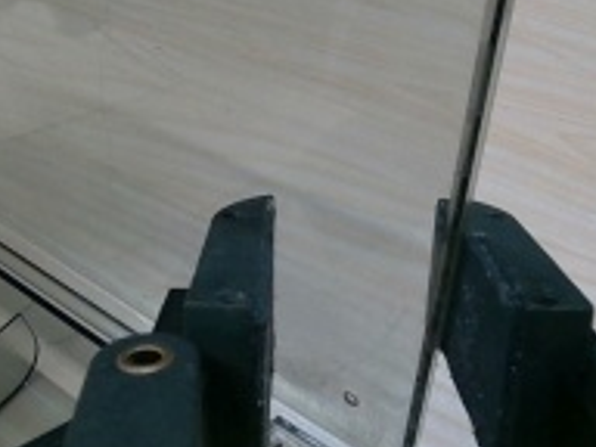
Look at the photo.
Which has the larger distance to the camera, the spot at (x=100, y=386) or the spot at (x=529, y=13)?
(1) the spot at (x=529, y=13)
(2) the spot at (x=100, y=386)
1
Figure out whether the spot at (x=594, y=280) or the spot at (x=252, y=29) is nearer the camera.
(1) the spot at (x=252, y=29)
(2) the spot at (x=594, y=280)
1
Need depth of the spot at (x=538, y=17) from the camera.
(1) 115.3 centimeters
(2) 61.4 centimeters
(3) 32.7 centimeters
3
